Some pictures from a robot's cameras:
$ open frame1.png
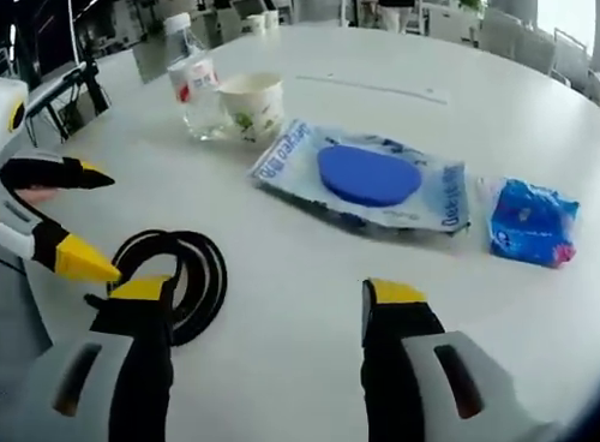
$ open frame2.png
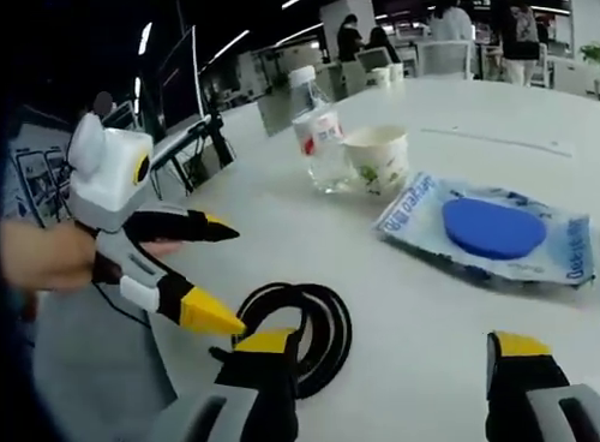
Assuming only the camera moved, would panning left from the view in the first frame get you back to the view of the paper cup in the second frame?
yes
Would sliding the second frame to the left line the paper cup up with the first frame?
yes
